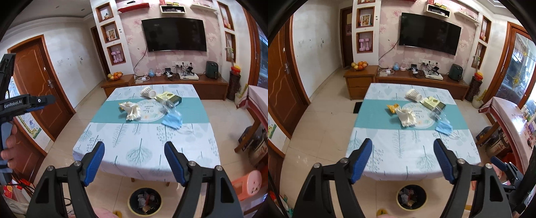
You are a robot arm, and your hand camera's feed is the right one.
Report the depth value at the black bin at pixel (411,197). 691mm
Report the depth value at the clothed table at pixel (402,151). 426mm
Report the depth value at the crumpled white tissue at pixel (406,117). 514mm
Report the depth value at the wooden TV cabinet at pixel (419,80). 1602mm
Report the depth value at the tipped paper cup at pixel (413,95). 653mm
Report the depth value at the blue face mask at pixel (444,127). 513mm
